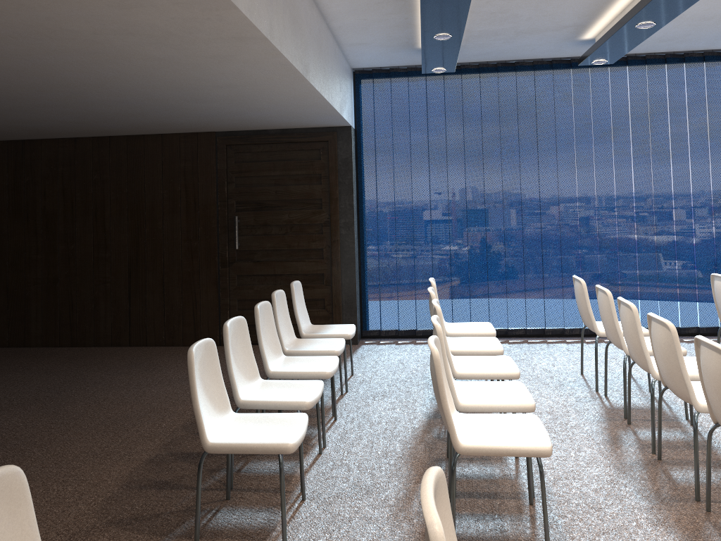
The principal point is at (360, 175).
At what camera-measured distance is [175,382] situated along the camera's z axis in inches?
221

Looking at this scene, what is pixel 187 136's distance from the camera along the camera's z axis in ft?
23.6

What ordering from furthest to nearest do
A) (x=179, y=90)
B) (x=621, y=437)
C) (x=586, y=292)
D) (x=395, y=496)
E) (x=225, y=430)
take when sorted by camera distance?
(x=586, y=292)
(x=179, y=90)
(x=621, y=437)
(x=395, y=496)
(x=225, y=430)

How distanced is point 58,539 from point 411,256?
4691mm

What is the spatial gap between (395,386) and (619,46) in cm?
361

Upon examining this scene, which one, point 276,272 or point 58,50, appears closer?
point 58,50

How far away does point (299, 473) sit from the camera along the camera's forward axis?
143 inches

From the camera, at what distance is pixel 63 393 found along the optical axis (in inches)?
212

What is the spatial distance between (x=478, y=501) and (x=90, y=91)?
12.3 feet

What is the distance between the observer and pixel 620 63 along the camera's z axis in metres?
6.95

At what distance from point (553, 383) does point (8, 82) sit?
189 inches

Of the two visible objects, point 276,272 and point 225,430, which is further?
point 276,272

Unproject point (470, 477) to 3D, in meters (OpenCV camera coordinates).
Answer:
(0.63, 1.72, 3.50)

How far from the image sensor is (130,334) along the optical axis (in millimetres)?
7147

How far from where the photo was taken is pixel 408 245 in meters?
7.12

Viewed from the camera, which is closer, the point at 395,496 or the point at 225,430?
the point at 225,430

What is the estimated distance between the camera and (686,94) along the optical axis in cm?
684

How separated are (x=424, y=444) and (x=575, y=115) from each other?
14.1 feet

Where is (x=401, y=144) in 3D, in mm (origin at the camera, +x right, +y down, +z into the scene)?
(478, -361, 7159)

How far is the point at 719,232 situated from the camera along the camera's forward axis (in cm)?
675

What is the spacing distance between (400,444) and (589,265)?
148 inches

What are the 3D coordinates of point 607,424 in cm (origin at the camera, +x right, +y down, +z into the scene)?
(171, 172, 427)

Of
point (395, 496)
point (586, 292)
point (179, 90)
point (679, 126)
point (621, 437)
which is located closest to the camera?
point (395, 496)
